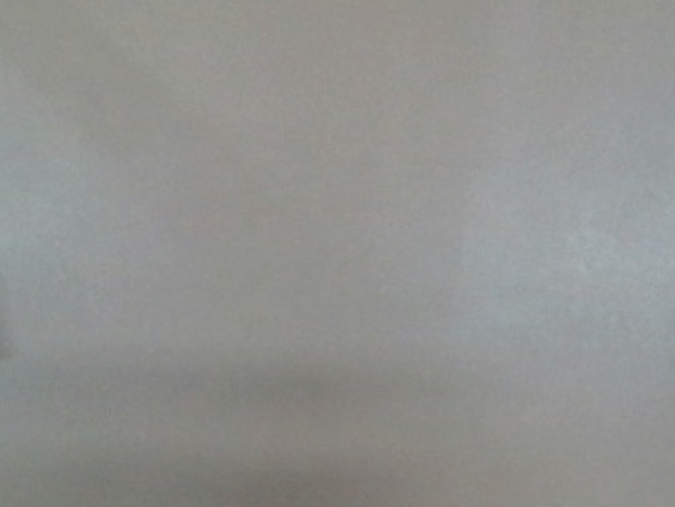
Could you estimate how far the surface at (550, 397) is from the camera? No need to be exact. 0.54 meters
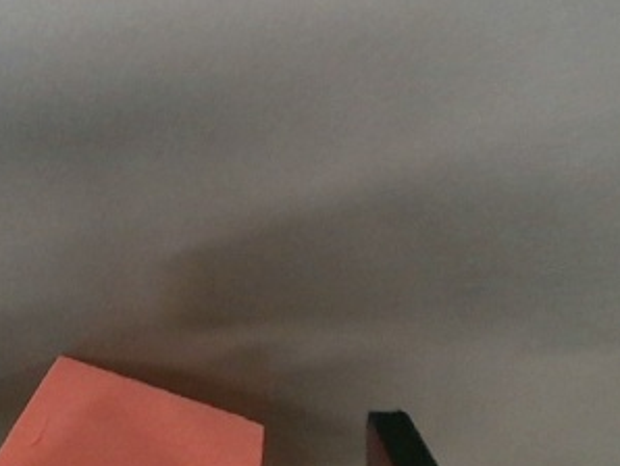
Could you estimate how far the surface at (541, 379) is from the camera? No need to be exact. 0.21 meters
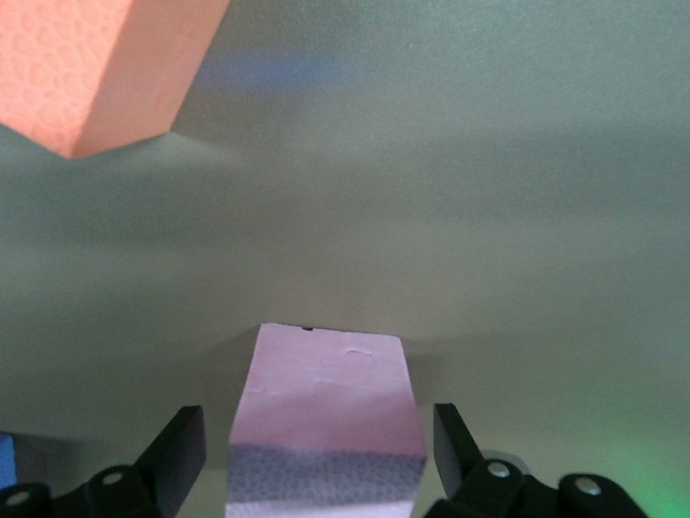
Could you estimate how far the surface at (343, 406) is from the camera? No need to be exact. 0.13 meters
